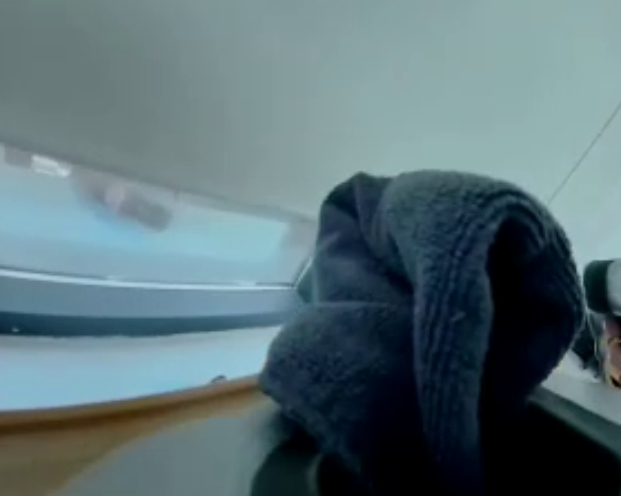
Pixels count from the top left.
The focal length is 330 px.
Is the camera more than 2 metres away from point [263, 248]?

no

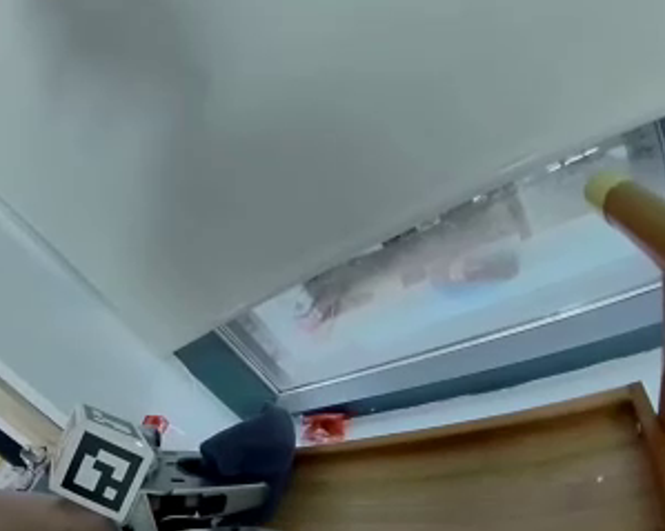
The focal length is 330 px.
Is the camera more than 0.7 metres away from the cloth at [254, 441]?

no

